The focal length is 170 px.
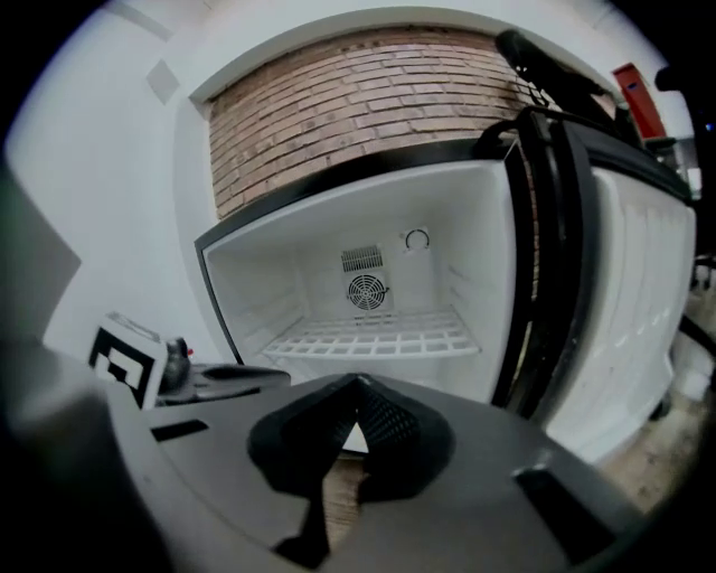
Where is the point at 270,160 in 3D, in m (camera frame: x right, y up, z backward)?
(-0.330, 0.476, -0.502)

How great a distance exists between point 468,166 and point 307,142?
620 mm

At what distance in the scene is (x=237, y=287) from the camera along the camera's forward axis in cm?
25.2

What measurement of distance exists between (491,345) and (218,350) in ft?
2.64

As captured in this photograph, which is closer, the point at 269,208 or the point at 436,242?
the point at 269,208

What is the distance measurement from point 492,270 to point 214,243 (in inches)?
13.06

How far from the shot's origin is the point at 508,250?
0.11 metres

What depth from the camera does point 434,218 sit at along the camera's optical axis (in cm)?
29.2

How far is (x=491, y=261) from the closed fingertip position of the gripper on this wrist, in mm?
156

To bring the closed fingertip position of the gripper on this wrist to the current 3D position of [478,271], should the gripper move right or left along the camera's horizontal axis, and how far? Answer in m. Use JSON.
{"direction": "right", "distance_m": 0.144}

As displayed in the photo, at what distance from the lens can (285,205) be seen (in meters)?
0.14

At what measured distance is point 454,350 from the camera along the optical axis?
181mm

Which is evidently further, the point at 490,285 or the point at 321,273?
the point at 321,273

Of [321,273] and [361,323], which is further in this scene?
[321,273]

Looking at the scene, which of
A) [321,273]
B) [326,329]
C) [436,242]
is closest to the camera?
[436,242]

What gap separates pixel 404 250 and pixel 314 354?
25.4 centimetres

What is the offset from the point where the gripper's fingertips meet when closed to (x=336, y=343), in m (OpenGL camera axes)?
(-0.030, -0.039, -0.165)

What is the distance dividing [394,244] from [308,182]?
9.05 inches

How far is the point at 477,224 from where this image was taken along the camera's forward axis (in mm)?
150

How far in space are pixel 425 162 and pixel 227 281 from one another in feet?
1.00

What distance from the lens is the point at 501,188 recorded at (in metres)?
0.10

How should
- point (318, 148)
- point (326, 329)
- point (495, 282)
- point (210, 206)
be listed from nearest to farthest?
point (495, 282) → point (326, 329) → point (318, 148) → point (210, 206)

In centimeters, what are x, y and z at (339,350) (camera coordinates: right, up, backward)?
(-2.9, -9.6, -24.7)

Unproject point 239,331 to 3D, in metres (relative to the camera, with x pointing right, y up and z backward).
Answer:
(-0.202, -0.075, -0.248)

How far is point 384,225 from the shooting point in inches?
12.86

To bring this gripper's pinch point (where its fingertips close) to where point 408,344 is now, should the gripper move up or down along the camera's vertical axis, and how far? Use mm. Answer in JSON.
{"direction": "down", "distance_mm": 26}

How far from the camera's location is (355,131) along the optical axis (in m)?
0.45
